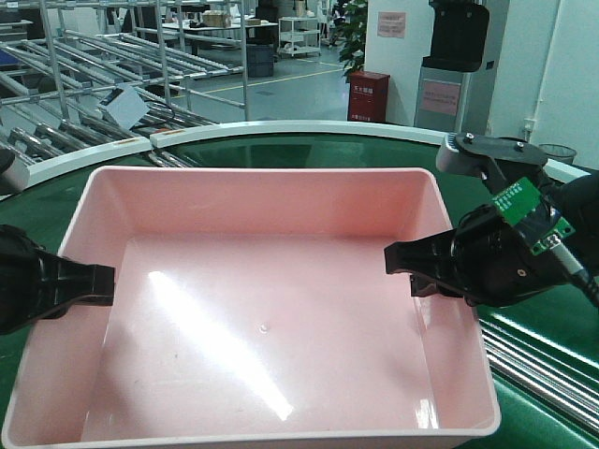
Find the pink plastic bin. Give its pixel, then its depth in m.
(251, 305), 0.457 m
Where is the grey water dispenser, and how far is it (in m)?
(455, 90), 3.275 m
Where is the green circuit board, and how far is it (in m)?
(519, 205), 0.280 m
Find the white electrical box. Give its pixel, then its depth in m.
(122, 104), 1.967 m
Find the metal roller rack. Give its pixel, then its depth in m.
(68, 91), 2.186 m
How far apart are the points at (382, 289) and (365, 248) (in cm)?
5.3
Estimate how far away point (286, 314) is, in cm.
45.2
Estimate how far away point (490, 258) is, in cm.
31.4
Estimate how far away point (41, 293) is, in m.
0.317
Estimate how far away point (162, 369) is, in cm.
41.7
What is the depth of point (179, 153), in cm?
162.8
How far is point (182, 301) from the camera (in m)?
0.456
